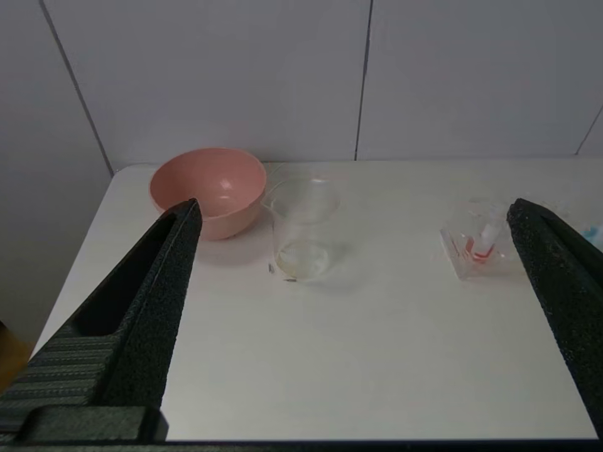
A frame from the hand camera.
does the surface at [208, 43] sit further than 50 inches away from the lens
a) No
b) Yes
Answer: a
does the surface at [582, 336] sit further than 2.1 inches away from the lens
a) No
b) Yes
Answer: b
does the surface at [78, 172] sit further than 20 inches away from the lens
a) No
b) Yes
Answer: b
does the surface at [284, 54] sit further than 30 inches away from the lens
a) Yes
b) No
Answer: b
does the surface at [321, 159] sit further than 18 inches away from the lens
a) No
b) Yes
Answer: b
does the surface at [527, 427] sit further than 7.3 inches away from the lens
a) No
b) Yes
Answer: b
